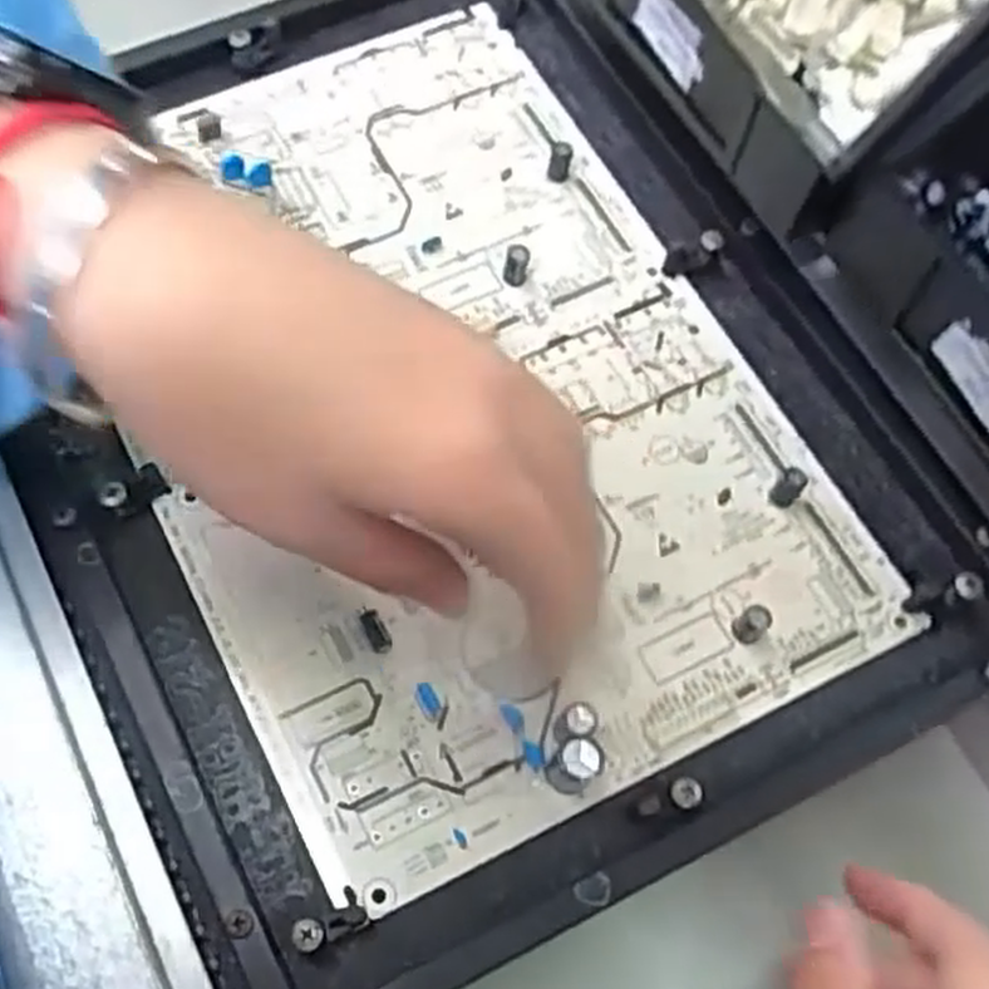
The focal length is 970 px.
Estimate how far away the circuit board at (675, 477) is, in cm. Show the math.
Edge pixels: (270, 71), (648, 781)
Real size ≈ 26.4 cm
Apparent size = √((648 − 270)² + (781 − 71)²) = 804 px
Depth = focal length × real size ÷ apparent size = 970 × 26.4 ÷ 804 = 31.9 cm
